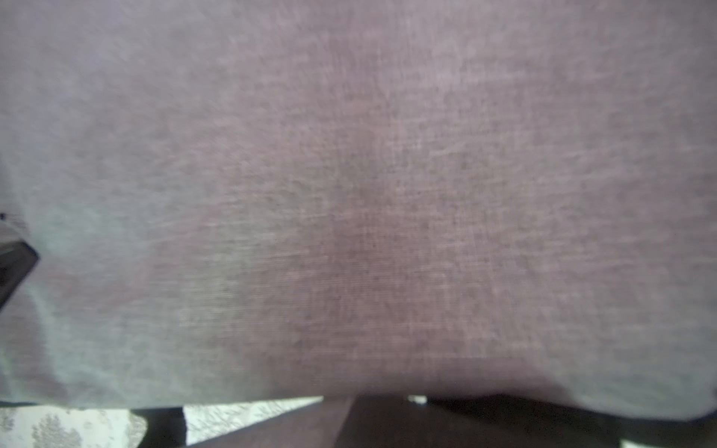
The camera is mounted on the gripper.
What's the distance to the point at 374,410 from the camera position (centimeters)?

About 6.7 cm

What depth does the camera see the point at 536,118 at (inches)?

About 2.8 in

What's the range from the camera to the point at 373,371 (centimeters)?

About 8.4 cm

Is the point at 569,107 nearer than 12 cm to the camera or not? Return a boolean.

True

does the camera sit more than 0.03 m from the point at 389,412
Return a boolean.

True

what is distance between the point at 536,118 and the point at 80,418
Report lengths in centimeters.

About 32.4 cm

